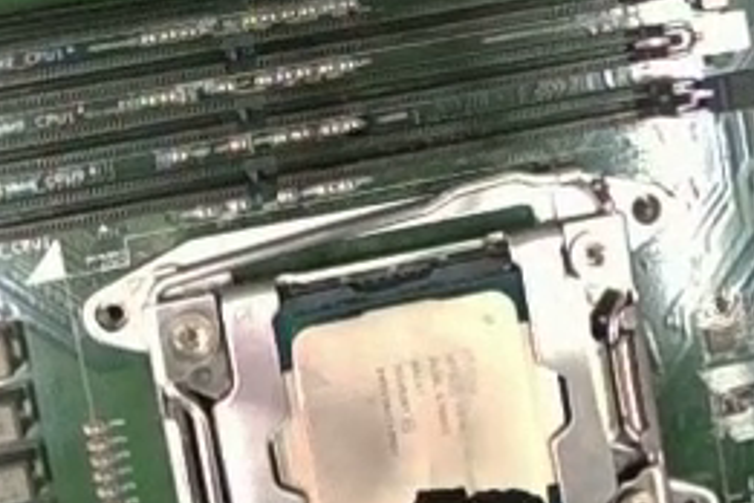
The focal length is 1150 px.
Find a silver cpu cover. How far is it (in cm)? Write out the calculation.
Location: (495, 365)
Opposite edges: (168, 444), (651, 368)
Apparent size = sqrt((651 - 168)**2 + (444 - 368)**2) = 489 px
Physical size ~ 8.3 cm
Distance = focal length * physical size / apparent size = 1150 * 8.3 / 489 = 19.5 cm
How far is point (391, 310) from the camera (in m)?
0.190
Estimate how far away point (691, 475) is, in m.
0.207
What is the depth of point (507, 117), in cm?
19.9
